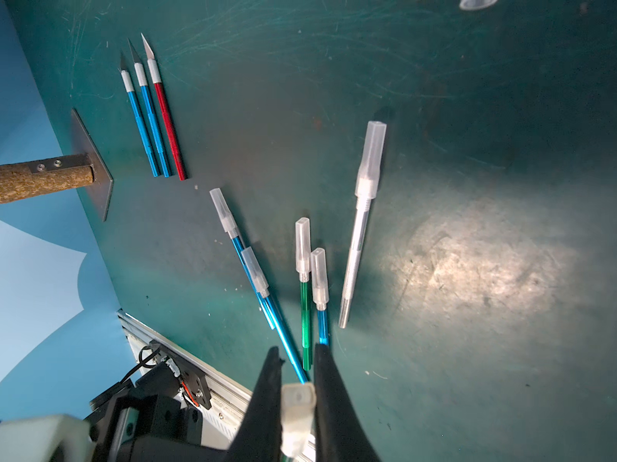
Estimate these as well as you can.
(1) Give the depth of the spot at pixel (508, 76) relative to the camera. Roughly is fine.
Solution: The spot at pixel (508, 76) sits about 11 centimeters away.
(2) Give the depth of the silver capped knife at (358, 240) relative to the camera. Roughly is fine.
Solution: The silver capped knife at (358, 240) sits about 17 centimeters away.
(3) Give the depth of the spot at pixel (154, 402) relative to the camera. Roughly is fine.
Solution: The spot at pixel (154, 402) sits about 17 centimeters away.
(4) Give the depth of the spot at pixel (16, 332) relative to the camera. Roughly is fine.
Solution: The spot at pixel (16, 332) sits about 52 centimeters away.
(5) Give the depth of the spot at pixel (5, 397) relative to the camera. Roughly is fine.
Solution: The spot at pixel (5, 397) sits about 53 centimeters away.
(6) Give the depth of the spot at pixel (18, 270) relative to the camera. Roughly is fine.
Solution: The spot at pixel (18, 270) sits about 51 centimeters away.
